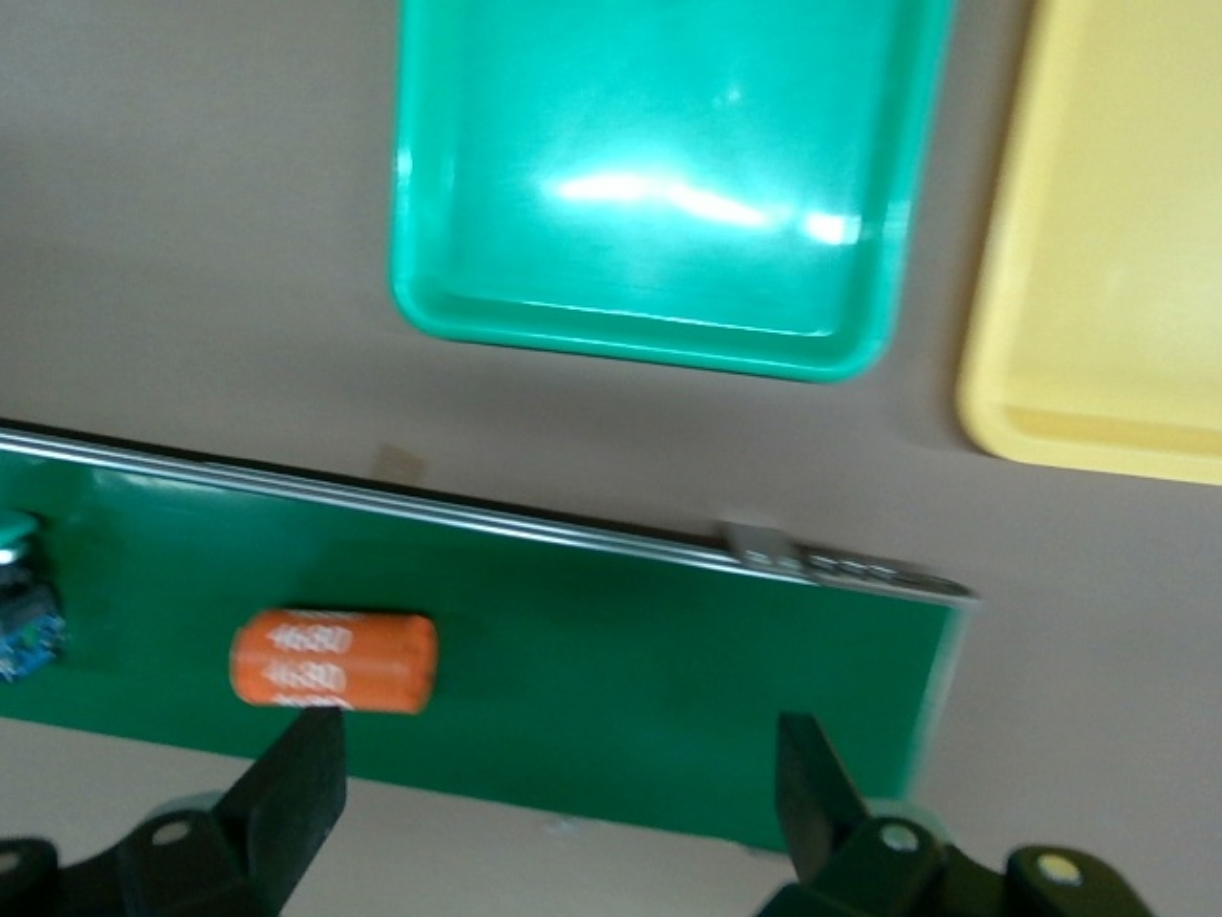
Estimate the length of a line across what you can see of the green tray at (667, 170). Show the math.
True span ≈ 25.2 cm
Edges: (391, 177), (914, 192)
Span in pixels = √((914 − 391)² + (192 − 177)²) = 523 px
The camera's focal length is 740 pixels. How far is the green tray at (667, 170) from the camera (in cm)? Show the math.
Depth = focal length × true span ÷ span in pixels = 740 × 25.2 ÷ 523 = 35.7 cm
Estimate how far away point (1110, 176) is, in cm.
36.3
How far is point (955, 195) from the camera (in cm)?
36.8
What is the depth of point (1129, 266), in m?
0.373
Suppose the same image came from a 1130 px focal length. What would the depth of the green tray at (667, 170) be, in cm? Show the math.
Depth = focal length × true span ÷ span in pixels = 1130 × 25.2 ÷ 523 = 54.4 cm
